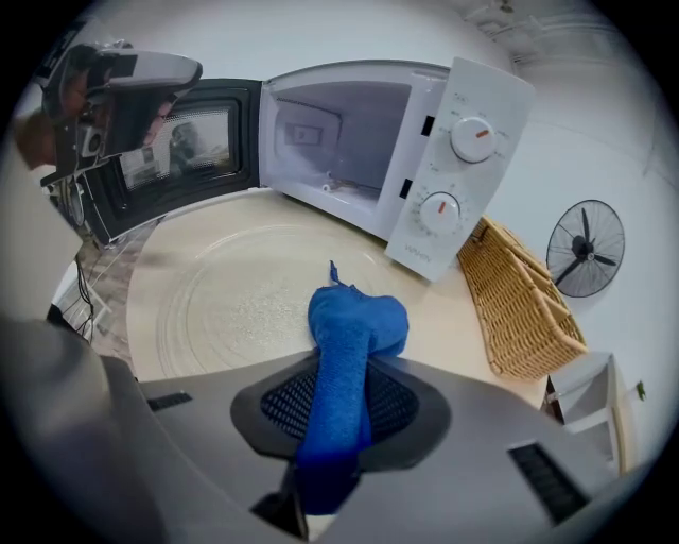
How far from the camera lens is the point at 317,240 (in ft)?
0.78

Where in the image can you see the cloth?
(357, 324)

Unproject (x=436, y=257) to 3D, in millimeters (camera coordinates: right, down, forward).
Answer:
(111, -17, 172)

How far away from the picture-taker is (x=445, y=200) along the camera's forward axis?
13.1 cm

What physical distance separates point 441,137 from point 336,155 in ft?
1.41

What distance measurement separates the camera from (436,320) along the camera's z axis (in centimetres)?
17.0

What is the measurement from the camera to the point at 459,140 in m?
0.10

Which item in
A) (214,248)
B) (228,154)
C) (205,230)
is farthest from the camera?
(228,154)

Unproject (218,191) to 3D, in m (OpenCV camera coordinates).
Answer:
(-0.260, -0.169, 0.266)

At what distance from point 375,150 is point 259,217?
34.5 centimetres

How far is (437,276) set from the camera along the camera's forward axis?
0.18m

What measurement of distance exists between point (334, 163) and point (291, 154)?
6.28 inches

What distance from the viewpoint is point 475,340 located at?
15.5cm

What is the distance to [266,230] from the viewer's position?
0.24 meters

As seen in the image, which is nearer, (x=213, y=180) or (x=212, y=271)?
(x=212, y=271)

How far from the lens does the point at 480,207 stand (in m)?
0.12

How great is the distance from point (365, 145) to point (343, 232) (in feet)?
1.03

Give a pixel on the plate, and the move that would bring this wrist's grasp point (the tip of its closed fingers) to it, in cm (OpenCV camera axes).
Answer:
(233,303), offset (-10.1, -2.2, 3.5)

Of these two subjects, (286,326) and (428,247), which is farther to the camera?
(428,247)

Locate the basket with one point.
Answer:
[520, 308]
